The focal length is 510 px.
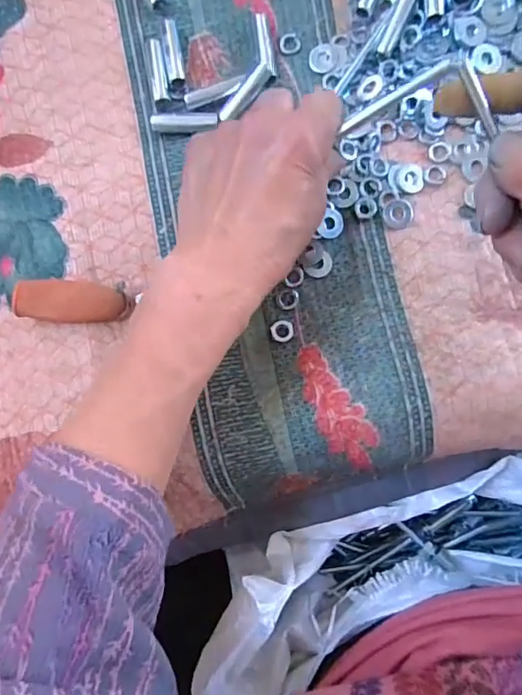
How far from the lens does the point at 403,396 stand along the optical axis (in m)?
0.30

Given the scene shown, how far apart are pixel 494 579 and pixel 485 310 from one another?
0.20 metres

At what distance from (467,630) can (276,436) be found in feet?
0.57

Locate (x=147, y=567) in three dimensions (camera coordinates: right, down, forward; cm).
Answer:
(-5.5, 10.7, 24.8)

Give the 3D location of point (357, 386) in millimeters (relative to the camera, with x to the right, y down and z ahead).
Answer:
(57, 23, 304)

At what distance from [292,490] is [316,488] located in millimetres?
17

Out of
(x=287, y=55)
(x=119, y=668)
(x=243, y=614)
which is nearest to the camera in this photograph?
(x=119, y=668)

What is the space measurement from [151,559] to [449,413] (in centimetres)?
18.5

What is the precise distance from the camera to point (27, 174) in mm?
342

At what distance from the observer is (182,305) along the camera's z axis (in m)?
0.25

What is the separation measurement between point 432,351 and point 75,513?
213 mm

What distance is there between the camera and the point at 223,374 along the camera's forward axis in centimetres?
31.7

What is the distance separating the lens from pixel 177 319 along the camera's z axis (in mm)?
246

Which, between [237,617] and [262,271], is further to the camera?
[237,617]

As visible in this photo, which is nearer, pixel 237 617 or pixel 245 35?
pixel 237 617

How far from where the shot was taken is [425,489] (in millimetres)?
364

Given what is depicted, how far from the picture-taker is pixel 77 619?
0.22m

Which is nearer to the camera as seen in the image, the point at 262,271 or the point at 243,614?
the point at 262,271

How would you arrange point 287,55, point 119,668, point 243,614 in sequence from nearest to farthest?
point 119,668 → point 243,614 → point 287,55

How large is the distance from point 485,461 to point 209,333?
234 millimetres

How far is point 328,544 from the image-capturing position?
13.29 inches

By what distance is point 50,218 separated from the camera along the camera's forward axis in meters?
0.33

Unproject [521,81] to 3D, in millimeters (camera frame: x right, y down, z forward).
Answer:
(115, -118, 230)
